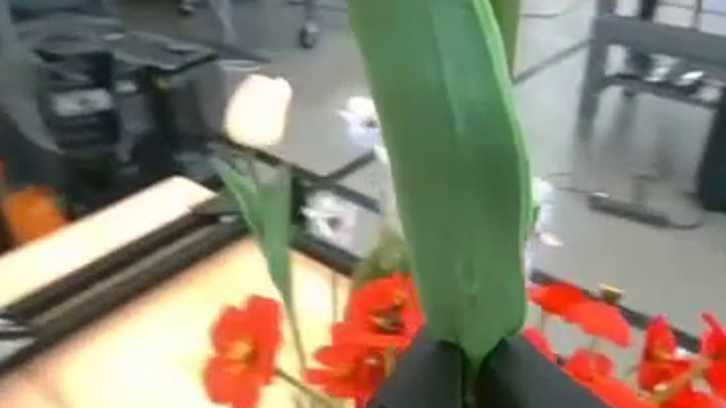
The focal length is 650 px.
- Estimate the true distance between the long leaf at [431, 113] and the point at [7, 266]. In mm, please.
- 792 mm.
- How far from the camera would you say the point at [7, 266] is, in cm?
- 76.2 cm.
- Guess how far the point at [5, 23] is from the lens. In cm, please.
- 310.6 cm.
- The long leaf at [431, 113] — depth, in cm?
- 8.8 cm.
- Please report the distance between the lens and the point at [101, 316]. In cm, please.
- 69.9 cm.
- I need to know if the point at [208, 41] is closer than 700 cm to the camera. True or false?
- True.
